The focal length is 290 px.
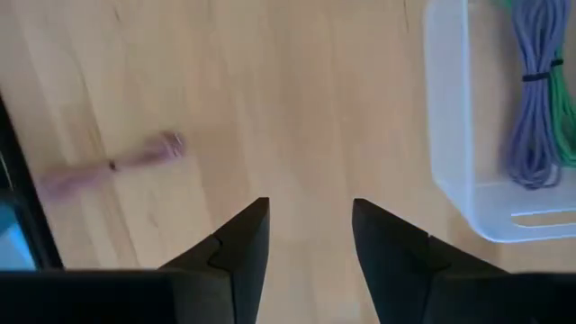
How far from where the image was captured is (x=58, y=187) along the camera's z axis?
31.5 cm

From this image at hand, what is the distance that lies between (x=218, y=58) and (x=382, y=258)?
237mm

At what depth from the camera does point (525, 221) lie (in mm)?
265

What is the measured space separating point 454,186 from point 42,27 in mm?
416

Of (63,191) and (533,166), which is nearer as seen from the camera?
(533,166)

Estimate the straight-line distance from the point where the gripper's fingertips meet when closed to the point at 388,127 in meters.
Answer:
0.185

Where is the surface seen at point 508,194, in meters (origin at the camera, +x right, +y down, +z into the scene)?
(0.205, 0.031, 0.268)

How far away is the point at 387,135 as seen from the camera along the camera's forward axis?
26.9 centimetres

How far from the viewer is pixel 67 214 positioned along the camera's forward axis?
32.2 cm

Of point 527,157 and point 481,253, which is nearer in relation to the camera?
point 527,157

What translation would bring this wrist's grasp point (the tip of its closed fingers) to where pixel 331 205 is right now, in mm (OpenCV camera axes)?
(34, 25, 181)

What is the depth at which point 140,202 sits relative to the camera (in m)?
0.310

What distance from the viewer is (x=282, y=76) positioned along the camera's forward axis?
0.867 feet

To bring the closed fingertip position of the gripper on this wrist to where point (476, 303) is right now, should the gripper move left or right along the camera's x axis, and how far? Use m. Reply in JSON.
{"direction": "right", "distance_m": 0.021}

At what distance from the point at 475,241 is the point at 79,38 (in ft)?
1.405

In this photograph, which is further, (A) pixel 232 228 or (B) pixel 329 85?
(B) pixel 329 85

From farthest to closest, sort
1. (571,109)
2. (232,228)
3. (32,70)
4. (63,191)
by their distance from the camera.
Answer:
(63,191)
(32,70)
(571,109)
(232,228)

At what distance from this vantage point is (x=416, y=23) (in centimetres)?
24.4

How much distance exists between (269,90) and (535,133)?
0.765 feet

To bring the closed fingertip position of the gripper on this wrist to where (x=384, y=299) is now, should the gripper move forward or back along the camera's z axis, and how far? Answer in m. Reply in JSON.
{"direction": "back", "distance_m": 0.028}

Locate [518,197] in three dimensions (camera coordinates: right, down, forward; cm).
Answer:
(21.3, 3.3, 26.5)

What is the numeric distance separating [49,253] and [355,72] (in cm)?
38.9

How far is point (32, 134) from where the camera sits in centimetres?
30.2

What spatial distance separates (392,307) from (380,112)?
0.698 feet

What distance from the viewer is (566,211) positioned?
0.857 feet

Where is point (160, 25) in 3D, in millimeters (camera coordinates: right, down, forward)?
(-114, -123, 263)

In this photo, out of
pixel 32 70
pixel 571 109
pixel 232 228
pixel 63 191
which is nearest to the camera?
pixel 232 228
